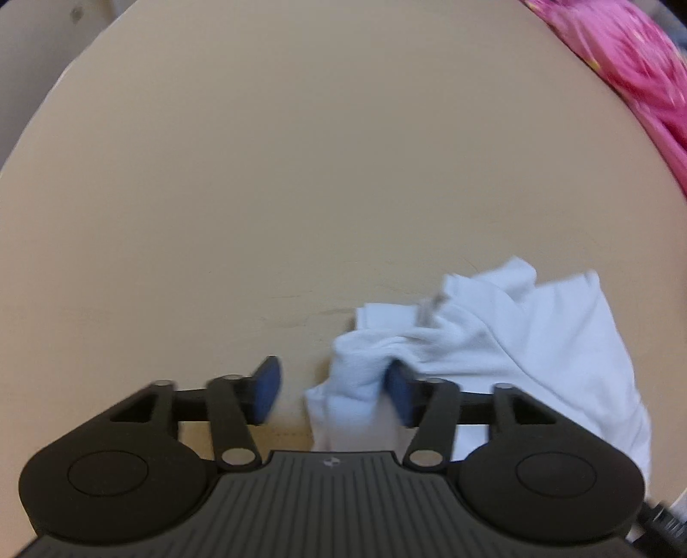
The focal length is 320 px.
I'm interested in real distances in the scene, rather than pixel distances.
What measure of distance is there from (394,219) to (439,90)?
0.203 m

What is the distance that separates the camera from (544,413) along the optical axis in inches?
2.89

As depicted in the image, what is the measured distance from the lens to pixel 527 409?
81 millimetres

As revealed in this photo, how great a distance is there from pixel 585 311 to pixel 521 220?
3.98 inches

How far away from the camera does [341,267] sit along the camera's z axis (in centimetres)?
21.0

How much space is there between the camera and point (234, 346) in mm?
185

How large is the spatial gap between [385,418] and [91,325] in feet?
0.662

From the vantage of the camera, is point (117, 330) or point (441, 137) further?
point (441, 137)

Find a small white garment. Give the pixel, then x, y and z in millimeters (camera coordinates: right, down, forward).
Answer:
[515, 344], at (109, 34, 167)

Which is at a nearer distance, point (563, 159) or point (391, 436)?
point (391, 436)

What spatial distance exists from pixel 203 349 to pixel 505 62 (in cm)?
57.7

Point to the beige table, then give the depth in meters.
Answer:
(301, 172), 0.234 meters

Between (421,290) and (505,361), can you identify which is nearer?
(505,361)

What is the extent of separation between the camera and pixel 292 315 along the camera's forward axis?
0.196 meters

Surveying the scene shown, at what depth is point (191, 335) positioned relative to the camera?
0.184m

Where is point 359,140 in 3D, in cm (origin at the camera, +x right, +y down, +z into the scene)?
(2.1, -12.6, 25.3)

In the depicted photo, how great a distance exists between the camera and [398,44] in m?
0.332

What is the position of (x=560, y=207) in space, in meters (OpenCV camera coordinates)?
(0.234, -0.083, 0.262)

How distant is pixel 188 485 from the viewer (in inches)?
1.92
